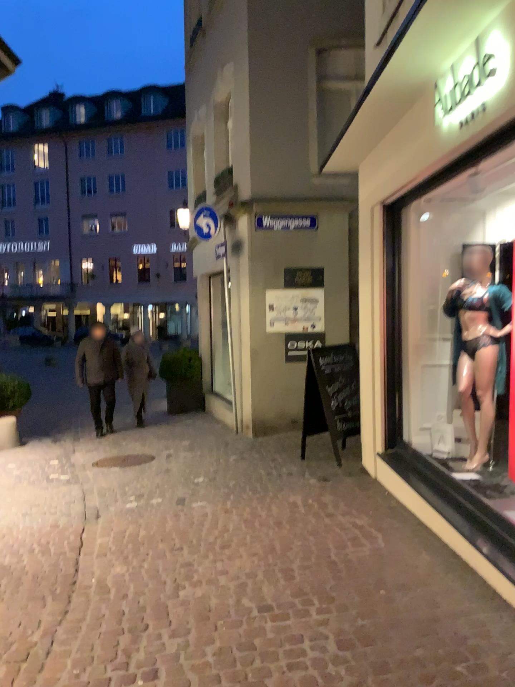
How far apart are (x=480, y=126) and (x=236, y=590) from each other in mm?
2807

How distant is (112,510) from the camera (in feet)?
15.4

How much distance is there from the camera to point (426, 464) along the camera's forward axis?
173 inches

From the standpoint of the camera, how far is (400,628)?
260 centimetres

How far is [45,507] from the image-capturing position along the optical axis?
4832 mm

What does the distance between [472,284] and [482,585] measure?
93.3 inches

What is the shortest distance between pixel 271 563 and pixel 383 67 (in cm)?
301

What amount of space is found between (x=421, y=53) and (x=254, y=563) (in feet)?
10.1

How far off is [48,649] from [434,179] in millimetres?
3545

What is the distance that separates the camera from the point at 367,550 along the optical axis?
354cm

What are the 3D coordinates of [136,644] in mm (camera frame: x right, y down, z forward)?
(-548, 1410, 2602)

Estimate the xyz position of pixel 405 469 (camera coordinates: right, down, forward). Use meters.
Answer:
(1.20, 1.08, 4.57)

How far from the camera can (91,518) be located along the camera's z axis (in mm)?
4523

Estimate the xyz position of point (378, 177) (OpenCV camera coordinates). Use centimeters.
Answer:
(102, -133, 475)

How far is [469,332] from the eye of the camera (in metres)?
4.52

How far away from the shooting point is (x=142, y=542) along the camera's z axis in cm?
393

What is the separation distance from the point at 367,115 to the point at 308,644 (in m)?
3.42

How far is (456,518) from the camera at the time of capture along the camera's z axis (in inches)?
141
